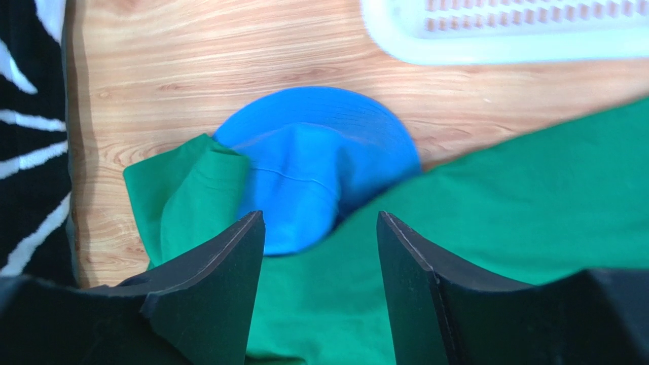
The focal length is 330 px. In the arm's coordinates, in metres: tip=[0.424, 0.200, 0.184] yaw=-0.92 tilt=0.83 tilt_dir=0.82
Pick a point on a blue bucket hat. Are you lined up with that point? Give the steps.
Blue bucket hat: at (320, 159)
Going straight down, the gripper lands at: (340, 199)
Offset right in the image ≈ -0.013 m
Offset up in the image ≈ 0.027 m
Image right, in the arm's axes = (cos(yaw), sin(yaw)) = (cos(-0.92), sin(-0.92)) = (0.606, -0.796)
Image up, in the arm's axes = (-sin(yaw), cos(yaw)) = (0.796, 0.606)
Move = offset right × image right + offset up × image up = -0.013 × (0.606, -0.796) + 0.027 × (0.796, 0.606) = (0.014, 0.027) m
Goal = tip + move = (0.424, 0.200) + (0.014, 0.027) = (0.438, 0.227) m
Length of the move = √(0.014² + 0.027²) = 0.030 m
Lined up (within 0.02 m)? 0.030 ≥ 0.02, so no
